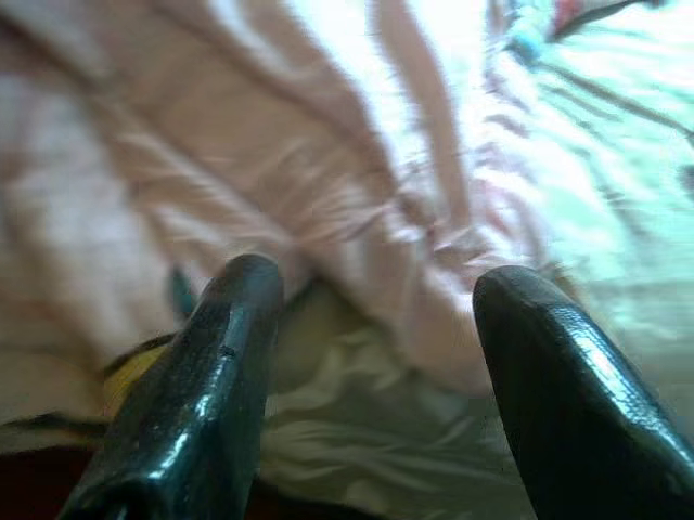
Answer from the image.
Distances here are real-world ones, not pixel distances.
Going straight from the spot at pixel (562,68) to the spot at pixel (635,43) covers 0.138 m.
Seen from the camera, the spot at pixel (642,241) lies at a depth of 0.267 m.
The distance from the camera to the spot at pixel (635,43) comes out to 0.467 m.
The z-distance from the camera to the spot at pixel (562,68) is 0.405 m.
